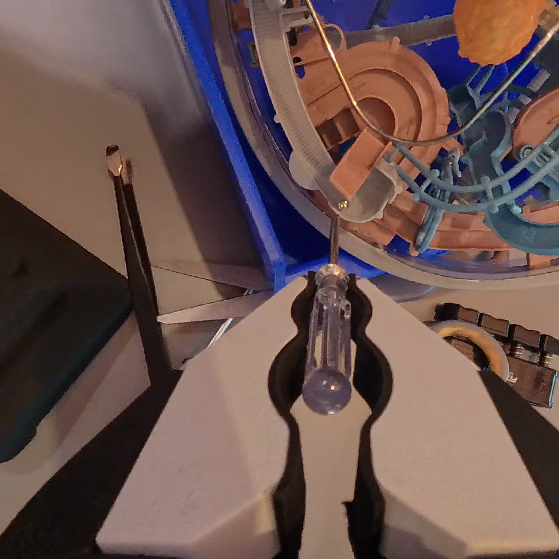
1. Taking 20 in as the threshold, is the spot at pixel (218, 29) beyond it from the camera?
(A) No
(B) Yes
A
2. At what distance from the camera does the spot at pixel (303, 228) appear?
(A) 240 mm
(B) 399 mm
A
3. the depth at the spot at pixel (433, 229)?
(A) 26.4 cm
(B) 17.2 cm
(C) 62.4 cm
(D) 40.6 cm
B
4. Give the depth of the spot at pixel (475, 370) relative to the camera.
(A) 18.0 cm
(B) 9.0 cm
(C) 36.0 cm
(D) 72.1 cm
B
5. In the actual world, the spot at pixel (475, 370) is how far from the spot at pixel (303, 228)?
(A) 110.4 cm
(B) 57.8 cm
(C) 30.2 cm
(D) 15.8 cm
D
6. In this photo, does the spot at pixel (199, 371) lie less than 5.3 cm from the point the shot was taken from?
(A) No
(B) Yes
A
